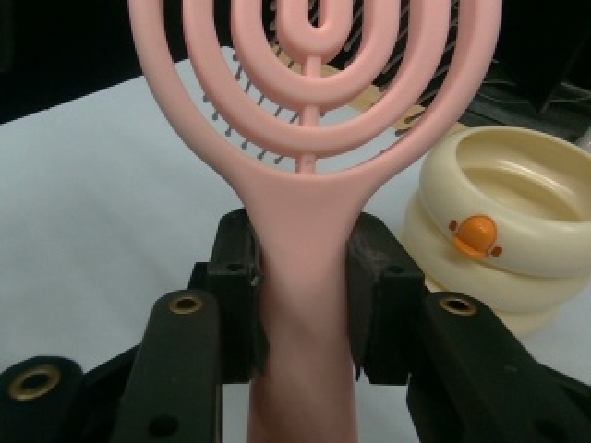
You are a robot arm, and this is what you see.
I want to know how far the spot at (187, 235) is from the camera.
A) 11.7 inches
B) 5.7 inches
A) 11.7 inches

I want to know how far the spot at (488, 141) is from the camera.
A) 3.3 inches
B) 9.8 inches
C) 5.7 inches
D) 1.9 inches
B) 9.8 inches

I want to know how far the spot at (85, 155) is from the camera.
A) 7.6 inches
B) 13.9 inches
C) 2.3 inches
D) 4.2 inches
B) 13.9 inches

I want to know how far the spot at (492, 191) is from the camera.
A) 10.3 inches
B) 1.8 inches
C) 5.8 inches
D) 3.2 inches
A) 10.3 inches

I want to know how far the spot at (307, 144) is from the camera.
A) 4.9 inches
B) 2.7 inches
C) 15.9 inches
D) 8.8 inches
B) 2.7 inches

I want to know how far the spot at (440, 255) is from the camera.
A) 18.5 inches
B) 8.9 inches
B) 8.9 inches

